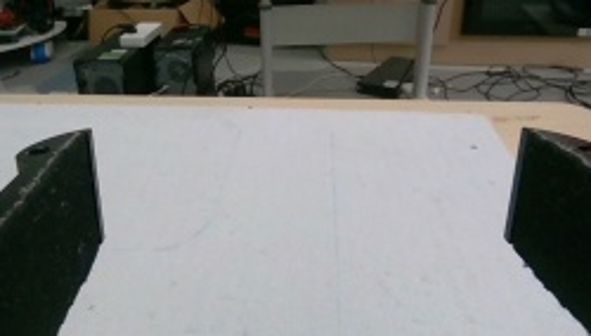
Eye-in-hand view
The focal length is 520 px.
1. how far is the spot at 284,74 from the spot at 27,318 in real life
approximately 2.55m
2. Report the depth value at the spot at 114,43.
approximately 1.68m
3. From the camera, how far is the spot at 27,318?
approximately 0.07m
4. What distance is the spot at 67,60 from the camera at?
approximately 2.77m
